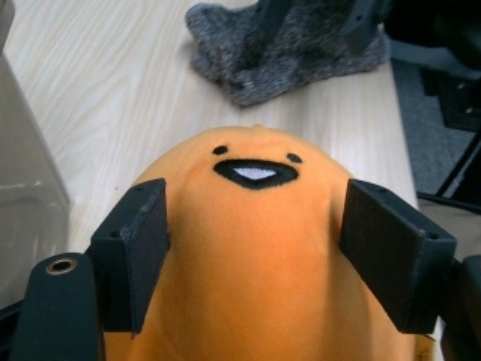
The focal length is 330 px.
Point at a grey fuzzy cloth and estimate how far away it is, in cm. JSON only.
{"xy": [256, 68], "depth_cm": 26.1}
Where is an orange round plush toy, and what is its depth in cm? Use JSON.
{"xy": [263, 297], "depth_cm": 8.1}
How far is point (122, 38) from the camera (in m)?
0.318
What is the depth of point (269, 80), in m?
0.260
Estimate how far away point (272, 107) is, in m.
0.271
